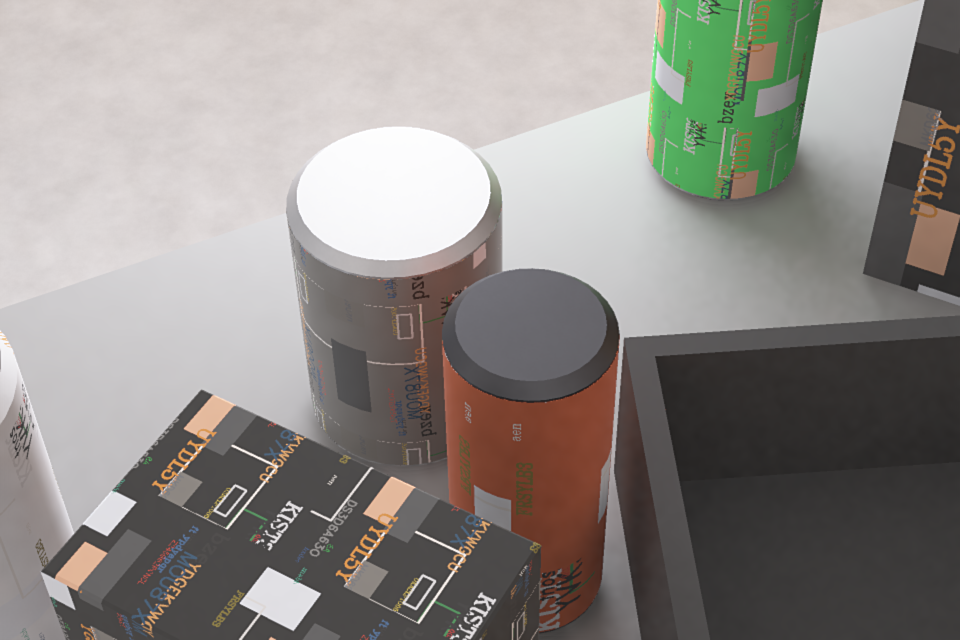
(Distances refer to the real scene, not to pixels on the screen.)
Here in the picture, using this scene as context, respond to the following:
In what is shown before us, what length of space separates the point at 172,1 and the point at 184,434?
2015 mm

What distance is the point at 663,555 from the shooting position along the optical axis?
0.509m

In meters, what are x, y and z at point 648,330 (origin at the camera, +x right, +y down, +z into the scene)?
(0.068, 0.004, 0.672)

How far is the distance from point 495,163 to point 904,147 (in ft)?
0.612

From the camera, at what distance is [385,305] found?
1.826ft

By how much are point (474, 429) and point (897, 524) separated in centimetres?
18.9

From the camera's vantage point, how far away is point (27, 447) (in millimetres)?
502

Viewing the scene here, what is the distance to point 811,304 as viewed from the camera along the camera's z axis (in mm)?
680

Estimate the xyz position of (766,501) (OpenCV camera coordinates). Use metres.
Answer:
(0.105, 0.066, 0.611)

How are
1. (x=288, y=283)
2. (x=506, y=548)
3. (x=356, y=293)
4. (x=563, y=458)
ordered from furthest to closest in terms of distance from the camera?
(x=288, y=283), (x=356, y=293), (x=563, y=458), (x=506, y=548)

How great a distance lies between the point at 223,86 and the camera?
221.5 centimetres

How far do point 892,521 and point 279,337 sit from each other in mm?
249

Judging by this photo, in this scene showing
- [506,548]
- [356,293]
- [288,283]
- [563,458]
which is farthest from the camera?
[288,283]

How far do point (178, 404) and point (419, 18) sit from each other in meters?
1.719

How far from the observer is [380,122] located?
216.2 cm

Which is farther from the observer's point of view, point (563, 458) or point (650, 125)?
point (650, 125)

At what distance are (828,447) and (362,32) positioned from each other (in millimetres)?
1760

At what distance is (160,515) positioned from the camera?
39.8 cm

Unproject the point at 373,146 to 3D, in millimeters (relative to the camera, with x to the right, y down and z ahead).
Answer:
(-37, -61, 584)

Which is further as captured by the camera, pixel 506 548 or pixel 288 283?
pixel 288 283

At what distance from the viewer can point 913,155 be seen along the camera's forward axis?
0.636m

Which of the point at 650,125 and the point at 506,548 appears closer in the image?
the point at 506,548

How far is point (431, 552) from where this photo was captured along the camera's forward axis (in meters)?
0.390
